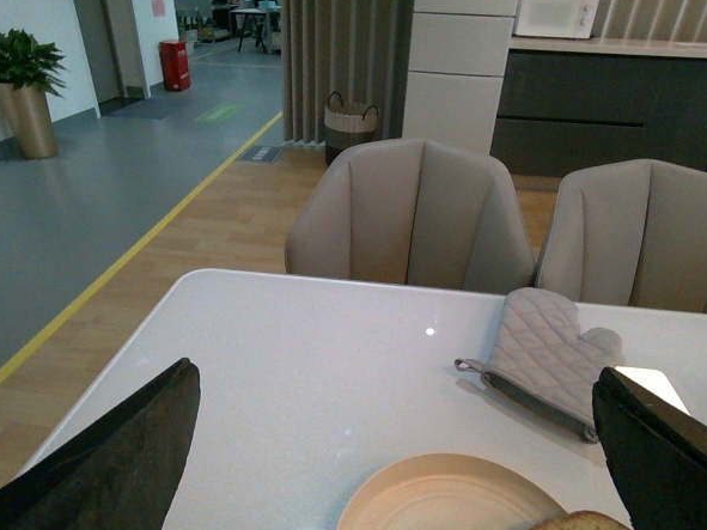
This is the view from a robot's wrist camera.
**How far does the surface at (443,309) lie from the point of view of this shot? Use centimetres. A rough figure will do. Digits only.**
75

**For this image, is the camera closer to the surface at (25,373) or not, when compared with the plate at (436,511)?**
No.

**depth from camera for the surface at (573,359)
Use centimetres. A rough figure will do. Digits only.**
60

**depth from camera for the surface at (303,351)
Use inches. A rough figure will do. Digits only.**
26

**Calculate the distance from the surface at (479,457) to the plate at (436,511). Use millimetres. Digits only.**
66

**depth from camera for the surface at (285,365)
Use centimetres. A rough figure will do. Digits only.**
63

